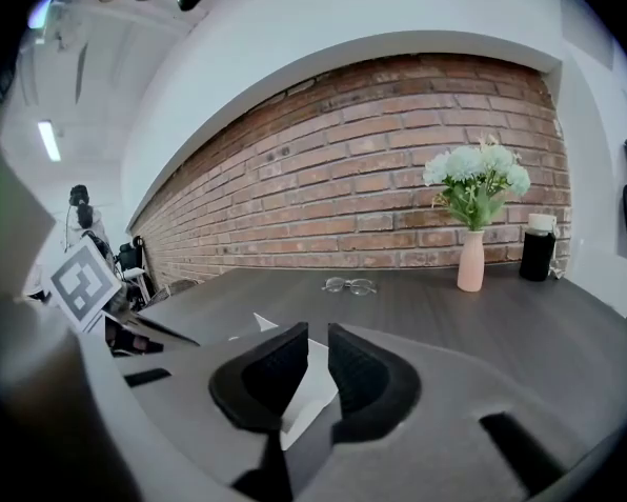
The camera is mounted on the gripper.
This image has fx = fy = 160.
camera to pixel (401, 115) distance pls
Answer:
The depth is 332 mm.
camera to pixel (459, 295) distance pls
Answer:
The depth is 249 mm.
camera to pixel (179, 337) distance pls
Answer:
The depth is 154 mm.
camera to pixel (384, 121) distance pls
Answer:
The depth is 358 mm.
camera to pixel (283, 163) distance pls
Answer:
The depth is 523 mm.
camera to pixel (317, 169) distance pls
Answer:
The depth is 480 mm.
